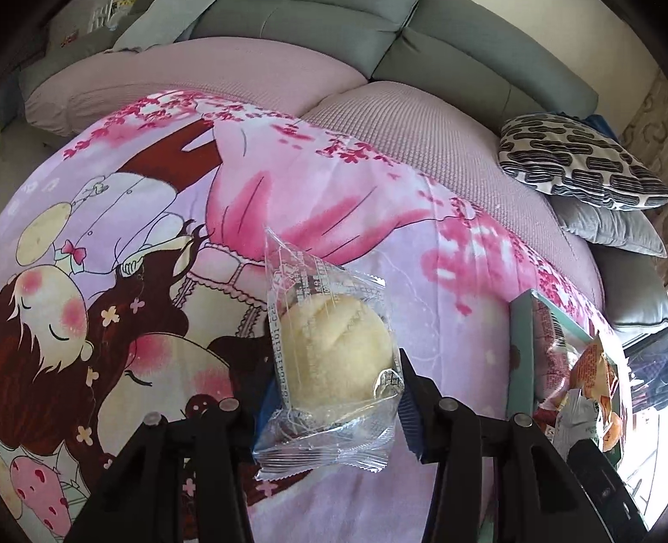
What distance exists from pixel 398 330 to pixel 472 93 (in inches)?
32.42

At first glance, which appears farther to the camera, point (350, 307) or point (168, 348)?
point (168, 348)

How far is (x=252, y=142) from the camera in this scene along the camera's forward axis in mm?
223

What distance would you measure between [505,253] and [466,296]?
106mm

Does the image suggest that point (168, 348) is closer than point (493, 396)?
Yes

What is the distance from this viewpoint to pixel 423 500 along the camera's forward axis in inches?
4.17

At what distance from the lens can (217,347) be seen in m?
0.130

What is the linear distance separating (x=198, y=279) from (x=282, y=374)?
0.308 feet

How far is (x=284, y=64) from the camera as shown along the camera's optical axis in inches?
18.11

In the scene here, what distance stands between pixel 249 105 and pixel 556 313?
0.430 m

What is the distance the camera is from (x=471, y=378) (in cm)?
16.1

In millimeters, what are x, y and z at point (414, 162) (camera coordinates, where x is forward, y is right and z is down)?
(316, 106, -145)

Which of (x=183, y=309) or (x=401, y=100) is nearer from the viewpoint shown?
(x=183, y=309)

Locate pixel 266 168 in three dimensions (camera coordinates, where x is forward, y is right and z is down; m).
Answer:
(0.207, -0.057, -0.088)

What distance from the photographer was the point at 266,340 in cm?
14.0

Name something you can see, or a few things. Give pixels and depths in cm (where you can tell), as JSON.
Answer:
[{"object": "clear wrapper", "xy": [336, 358]}, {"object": "pink cartoon blanket", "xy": [165, 250], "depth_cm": 14.1}]

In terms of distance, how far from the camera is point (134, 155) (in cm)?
16.9

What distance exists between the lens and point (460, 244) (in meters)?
0.235
